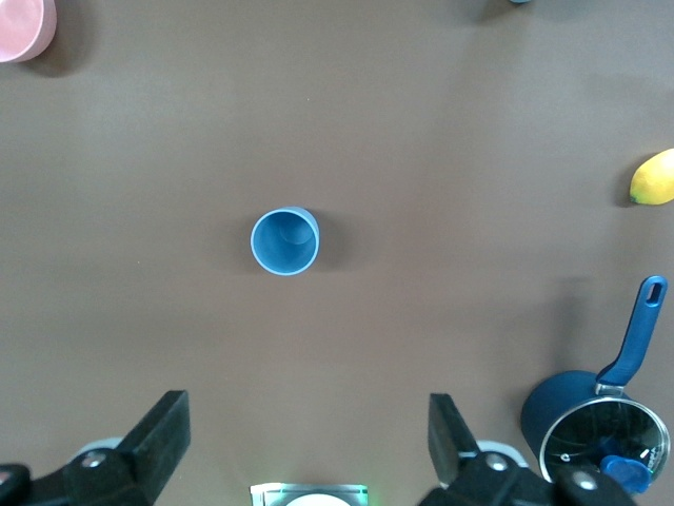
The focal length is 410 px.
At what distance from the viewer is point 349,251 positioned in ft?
1.922

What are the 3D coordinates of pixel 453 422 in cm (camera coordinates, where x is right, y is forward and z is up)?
(3.5, 12.5, -5.1)

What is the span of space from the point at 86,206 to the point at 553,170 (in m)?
0.656

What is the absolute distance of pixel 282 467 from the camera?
678 millimetres

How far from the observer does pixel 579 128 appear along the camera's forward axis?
1.759 feet

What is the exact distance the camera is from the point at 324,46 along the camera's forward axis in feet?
1.714

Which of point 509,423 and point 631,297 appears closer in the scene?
point 631,297

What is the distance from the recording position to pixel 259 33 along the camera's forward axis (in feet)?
1.708

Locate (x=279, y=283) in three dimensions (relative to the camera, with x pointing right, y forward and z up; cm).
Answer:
(-8.8, 60.1, -4.2)

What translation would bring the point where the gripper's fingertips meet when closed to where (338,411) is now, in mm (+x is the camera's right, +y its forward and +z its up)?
(9, 485, -191)

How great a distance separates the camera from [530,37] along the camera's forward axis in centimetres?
51.2

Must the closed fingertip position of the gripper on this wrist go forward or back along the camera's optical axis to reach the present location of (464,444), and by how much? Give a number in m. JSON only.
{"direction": "back", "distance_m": 0.049}

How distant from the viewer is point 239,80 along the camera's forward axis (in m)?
0.535

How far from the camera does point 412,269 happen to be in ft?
1.933

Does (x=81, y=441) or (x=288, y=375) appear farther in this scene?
(x=81, y=441)

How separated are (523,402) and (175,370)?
0.551 metres

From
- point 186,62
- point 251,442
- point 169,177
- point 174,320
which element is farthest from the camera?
point 251,442

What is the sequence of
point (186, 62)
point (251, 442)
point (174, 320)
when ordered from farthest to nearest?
point (251, 442) → point (174, 320) → point (186, 62)

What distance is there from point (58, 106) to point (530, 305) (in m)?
0.720

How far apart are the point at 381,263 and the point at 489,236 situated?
0.156 m

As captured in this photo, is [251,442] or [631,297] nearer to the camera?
[631,297]

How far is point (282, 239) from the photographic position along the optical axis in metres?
0.577

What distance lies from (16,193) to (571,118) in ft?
2.548

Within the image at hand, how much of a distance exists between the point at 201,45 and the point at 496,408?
0.678 metres

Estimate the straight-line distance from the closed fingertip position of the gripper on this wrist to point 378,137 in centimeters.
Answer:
44.5

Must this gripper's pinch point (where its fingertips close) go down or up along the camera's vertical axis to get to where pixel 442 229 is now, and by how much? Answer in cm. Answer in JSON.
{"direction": "up", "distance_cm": 9.5}

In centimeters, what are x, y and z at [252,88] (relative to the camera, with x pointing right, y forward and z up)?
(-11.6, 53.7, 22.0)
